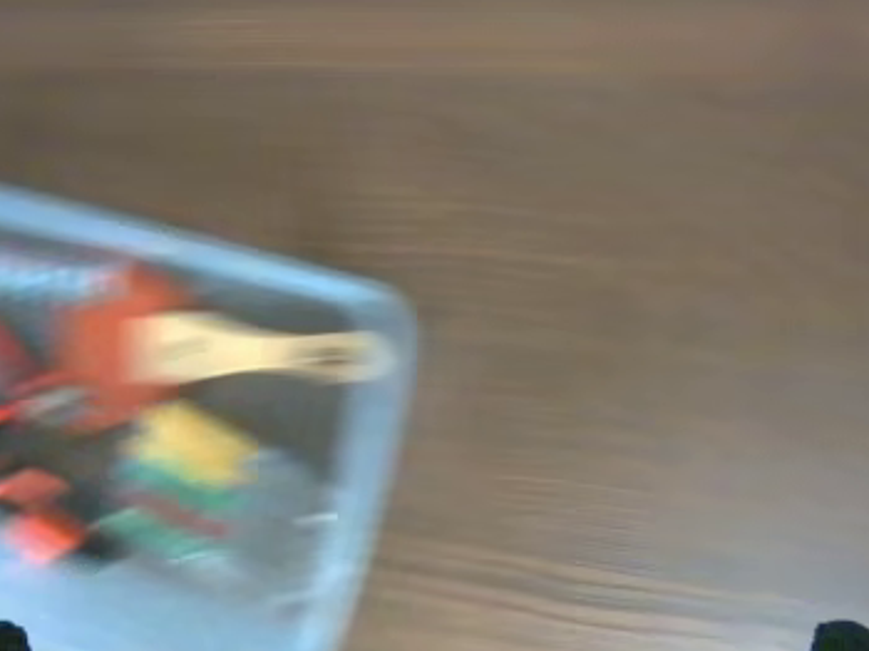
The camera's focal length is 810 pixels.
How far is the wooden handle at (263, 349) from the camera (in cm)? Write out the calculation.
Physical size ≈ 13.4 cm
Opposite edges: (132, 349), (388, 349)
Size in the image = 388 - 132 = 256 px
Depth = focal length × physical size / size in the image = 810 × 13.4 / 256 = 42.4 cm
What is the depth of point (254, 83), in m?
0.423
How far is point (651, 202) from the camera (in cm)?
38.7
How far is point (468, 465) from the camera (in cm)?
40.3
